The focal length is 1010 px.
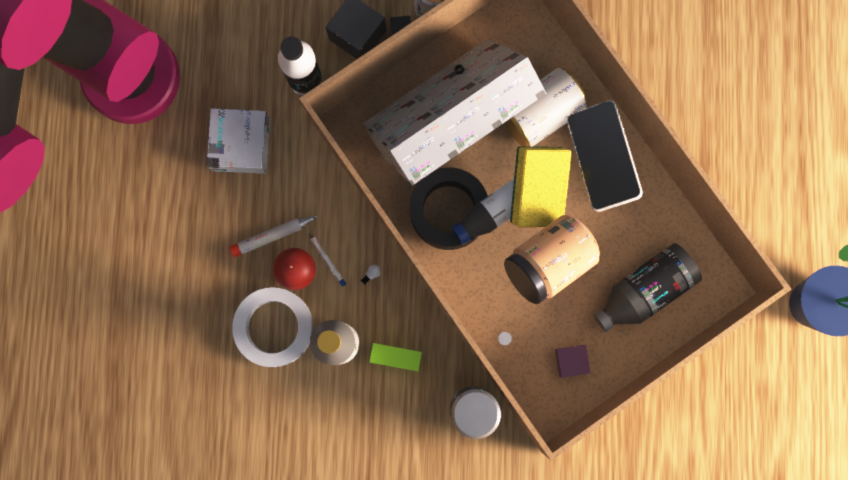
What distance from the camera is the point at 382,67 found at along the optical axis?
1.486m

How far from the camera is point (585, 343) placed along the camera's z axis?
1471 mm

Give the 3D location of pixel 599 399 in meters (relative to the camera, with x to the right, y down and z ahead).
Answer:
(0.255, 0.232, 1.462)

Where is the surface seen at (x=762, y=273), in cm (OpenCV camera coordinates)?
(47.2, 4.7, 140.3)

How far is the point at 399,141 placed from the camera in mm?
1354

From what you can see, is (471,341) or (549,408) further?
(549,408)

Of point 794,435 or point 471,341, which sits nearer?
point 471,341

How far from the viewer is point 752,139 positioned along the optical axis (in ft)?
4.947

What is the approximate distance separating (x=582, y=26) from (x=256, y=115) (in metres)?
0.488

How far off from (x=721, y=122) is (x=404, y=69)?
0.483 metres

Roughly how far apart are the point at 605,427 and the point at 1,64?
933 millimetres

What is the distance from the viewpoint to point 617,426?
4.791 ft

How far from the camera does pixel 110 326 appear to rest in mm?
1479

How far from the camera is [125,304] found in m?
1.483

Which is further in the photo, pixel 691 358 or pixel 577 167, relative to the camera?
pixel 577 167

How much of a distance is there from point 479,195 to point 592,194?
161 mm

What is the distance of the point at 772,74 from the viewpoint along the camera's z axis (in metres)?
1.519
